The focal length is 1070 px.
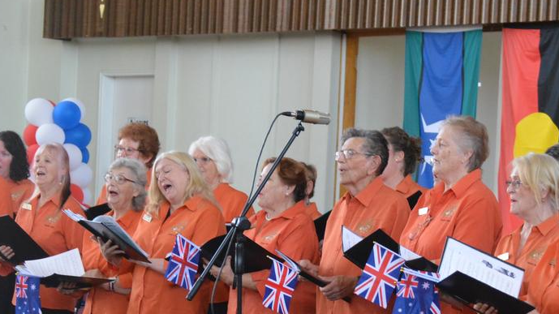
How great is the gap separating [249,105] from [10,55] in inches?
109

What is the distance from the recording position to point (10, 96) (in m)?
11.0

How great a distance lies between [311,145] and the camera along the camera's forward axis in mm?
9435

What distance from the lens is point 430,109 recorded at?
8.76 metres

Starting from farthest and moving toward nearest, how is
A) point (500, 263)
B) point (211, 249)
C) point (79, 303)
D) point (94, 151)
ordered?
point (94, 151) → point (79, 303) → point (211, 249) → point (500, 263)

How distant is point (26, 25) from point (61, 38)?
40 centimetres

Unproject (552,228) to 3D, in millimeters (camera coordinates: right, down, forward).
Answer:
(943, 246, 3697)

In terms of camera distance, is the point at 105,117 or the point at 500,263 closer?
the point at 500,263

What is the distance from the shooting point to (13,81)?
11.0m

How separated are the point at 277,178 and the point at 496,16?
4.31 m

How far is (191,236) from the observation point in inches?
178

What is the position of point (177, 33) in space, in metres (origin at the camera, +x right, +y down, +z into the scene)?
(-0.96, -1.16, 10.13)

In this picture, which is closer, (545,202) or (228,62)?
(545,202)

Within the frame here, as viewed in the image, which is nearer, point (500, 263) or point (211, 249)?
point (500, 263)

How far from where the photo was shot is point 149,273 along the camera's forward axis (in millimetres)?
4481

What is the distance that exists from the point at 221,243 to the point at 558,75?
4.76 m

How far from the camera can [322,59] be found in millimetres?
9418

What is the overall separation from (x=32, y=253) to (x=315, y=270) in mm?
1264

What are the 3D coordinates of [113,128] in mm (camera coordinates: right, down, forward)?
(-1682, -288, 10891)

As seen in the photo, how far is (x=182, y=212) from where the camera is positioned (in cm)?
460

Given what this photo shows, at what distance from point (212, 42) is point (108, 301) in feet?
19.0

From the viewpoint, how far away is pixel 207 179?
18.1 ft

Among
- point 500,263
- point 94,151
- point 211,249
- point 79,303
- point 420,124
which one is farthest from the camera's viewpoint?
point 94,151
